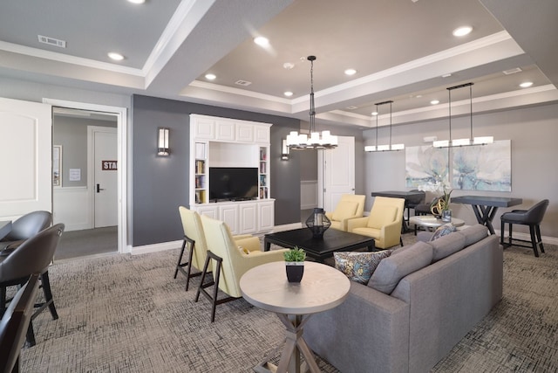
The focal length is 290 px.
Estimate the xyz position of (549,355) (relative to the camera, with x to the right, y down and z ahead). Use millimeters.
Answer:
(2054, 1283, 2180)

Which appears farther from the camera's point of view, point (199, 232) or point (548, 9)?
point (199, 232)

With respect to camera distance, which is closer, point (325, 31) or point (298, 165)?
point (325, 31)

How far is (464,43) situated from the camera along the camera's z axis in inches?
138

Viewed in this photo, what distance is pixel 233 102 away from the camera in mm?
5426

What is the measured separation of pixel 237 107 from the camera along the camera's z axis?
5668 millimetres

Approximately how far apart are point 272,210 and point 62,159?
4946 millimetres

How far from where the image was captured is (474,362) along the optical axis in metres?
2.10

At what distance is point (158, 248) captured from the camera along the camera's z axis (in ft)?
16.6

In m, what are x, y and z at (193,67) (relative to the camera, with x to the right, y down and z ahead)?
(-1.07, -1.48, 3.59)

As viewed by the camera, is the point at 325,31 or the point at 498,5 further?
the point at 325,31

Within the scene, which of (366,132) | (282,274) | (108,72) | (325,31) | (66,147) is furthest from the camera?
(366,132)

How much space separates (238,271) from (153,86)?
3.21m

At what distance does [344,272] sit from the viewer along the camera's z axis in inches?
84.4

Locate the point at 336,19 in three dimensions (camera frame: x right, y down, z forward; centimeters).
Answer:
(60, -172, 297)

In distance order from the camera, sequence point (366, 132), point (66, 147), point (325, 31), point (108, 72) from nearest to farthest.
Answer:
point (325, 31) < point (108, 72) < point (66, 147) < point (366, 132)

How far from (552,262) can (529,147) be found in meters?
2.57

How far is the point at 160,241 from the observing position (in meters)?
5.11

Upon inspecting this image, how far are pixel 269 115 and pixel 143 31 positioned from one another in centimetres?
345

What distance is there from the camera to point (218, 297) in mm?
3184

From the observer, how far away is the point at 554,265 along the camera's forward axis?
167 inches

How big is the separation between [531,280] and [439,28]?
3282 mm

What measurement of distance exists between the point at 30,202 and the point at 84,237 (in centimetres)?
230
